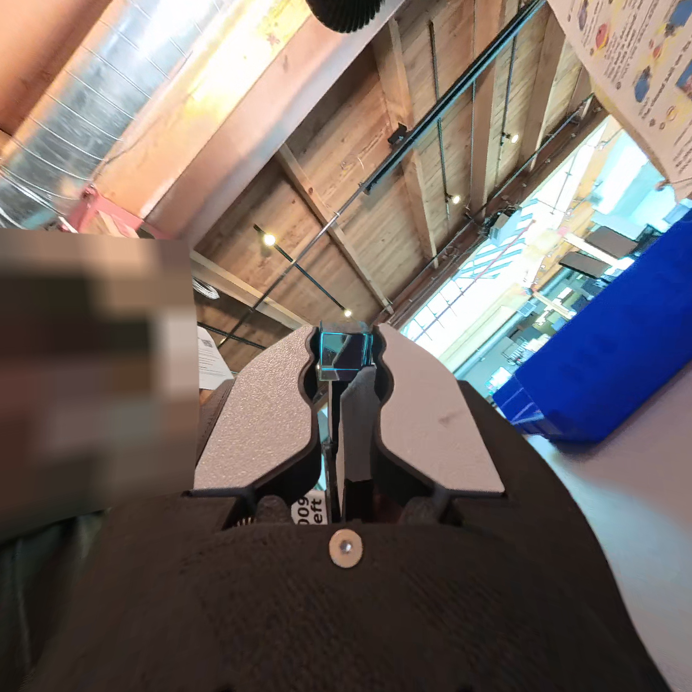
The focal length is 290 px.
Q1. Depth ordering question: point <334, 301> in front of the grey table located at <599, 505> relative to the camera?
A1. no

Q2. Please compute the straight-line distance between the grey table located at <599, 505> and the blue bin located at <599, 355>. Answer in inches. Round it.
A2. About 7 inches, straight-line.

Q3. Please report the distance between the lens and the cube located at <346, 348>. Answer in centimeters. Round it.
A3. Roughly 13 centimeters from the viewpoint.

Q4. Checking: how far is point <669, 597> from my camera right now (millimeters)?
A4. It's roughly 120 millimeters from the lens.

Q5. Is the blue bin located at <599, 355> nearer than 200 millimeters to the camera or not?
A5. no

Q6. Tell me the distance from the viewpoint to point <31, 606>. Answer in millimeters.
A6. Depth: 241 millimeters.

